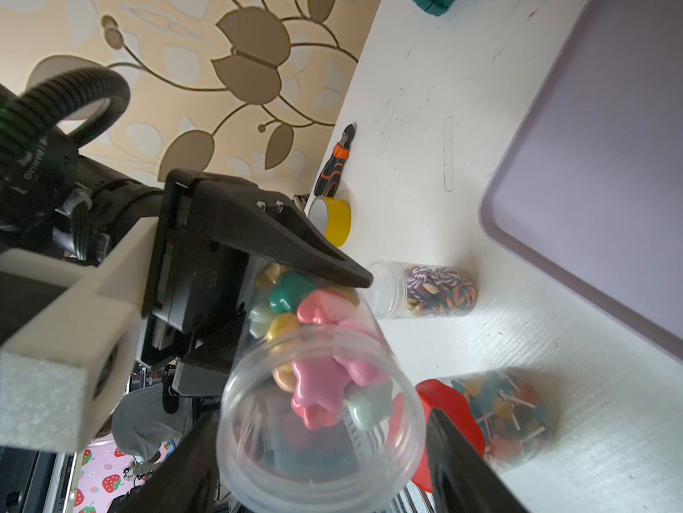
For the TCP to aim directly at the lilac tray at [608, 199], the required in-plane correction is 22.1 cm to the right and 2.4 cm up.
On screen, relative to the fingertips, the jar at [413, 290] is higher.
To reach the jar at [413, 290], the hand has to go right.
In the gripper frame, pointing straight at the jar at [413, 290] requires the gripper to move down.
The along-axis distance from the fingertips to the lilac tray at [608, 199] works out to 16.2 cm.
